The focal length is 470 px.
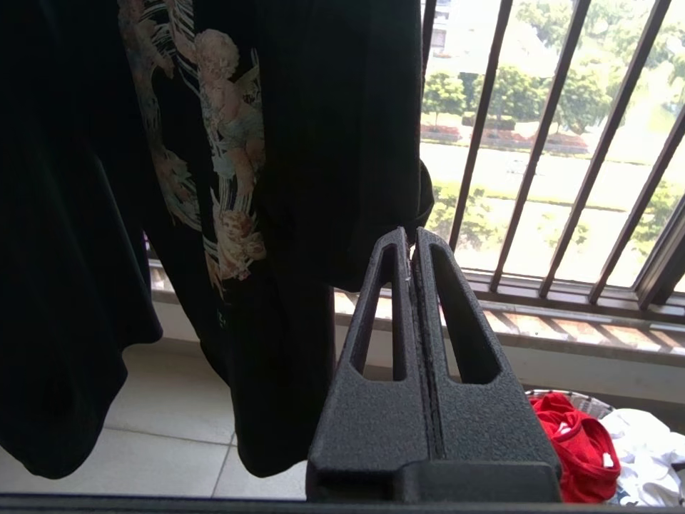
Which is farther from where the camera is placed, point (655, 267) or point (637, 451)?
point (655, 267)

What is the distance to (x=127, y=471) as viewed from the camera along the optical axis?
44.59 inches

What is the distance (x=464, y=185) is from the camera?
991 millimetres

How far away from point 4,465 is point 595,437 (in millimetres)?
1311

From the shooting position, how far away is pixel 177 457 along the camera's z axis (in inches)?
45.60

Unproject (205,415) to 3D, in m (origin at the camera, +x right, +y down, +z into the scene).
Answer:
(-0.360, 0.419, 1.234)

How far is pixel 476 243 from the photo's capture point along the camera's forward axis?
1.13 metres

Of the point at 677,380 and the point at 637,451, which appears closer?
the point at 637,451

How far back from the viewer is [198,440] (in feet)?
3.90

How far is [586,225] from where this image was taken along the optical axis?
3.428ft

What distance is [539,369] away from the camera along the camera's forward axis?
47.01 inches

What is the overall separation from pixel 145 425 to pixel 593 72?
1.30 meters

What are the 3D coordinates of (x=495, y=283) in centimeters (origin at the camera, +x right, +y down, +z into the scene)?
(38.1, 6.7, 113.9)

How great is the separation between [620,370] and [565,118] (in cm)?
68.5

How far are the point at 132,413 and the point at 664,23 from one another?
4.740 feet

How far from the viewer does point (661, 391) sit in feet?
3.88

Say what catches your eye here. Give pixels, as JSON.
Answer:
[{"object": "black T-shirt", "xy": [54, 215]}]
